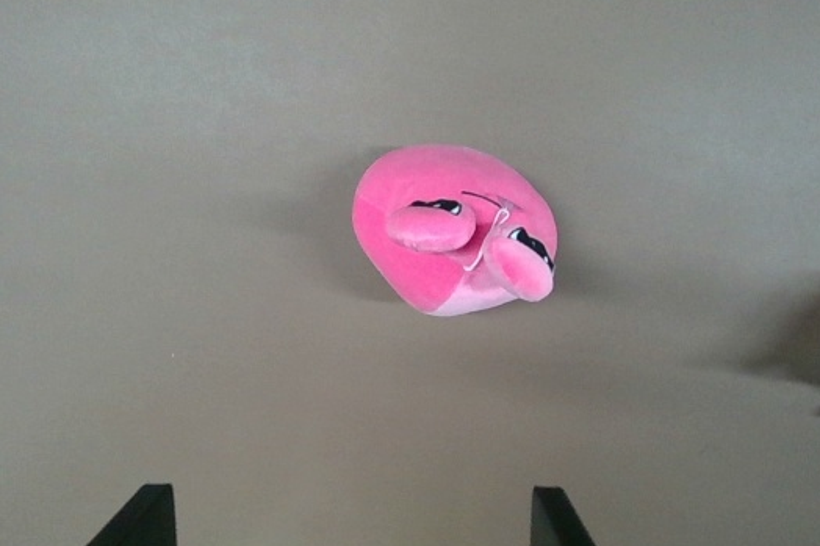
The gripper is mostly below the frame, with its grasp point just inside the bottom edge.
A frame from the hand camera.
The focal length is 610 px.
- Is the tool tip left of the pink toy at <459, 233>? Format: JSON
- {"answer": true}
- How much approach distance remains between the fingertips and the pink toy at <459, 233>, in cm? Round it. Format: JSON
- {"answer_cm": 25}
